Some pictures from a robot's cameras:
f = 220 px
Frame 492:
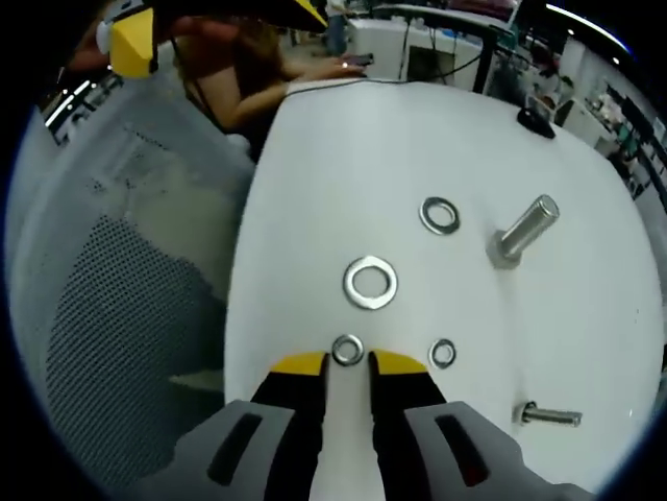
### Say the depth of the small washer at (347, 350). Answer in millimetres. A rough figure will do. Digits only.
126

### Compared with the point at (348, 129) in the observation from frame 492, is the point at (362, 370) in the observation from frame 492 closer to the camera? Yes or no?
Yes

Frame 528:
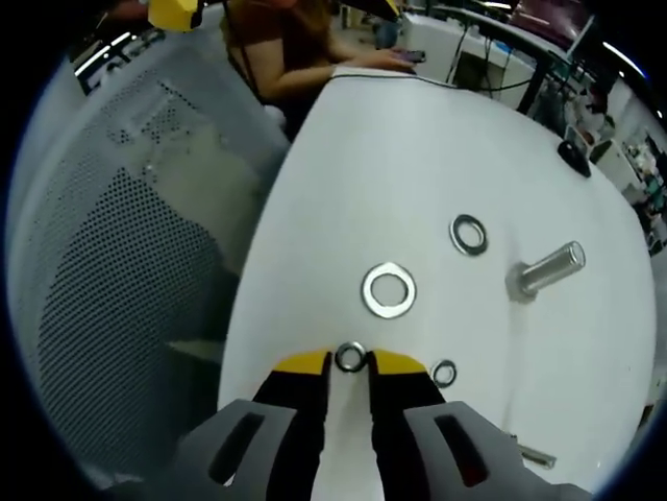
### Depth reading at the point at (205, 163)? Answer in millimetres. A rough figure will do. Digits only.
137

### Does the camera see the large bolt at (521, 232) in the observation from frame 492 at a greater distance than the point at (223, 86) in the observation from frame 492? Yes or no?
No

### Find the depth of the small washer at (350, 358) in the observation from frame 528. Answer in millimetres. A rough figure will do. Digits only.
123

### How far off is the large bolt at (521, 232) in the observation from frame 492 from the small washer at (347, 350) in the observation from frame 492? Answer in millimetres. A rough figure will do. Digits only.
140

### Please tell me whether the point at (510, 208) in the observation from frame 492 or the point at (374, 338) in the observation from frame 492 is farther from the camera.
point at (510, 208) in the observation from frame 492

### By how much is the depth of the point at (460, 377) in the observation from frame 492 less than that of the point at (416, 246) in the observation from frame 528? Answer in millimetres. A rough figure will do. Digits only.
39

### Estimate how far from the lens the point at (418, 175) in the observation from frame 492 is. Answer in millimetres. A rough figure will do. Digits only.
186

